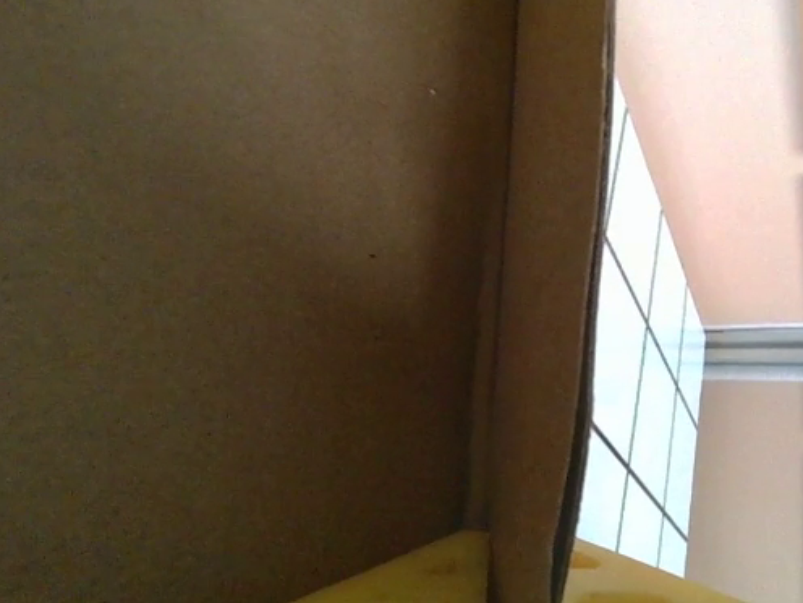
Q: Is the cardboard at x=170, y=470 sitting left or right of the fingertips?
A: left
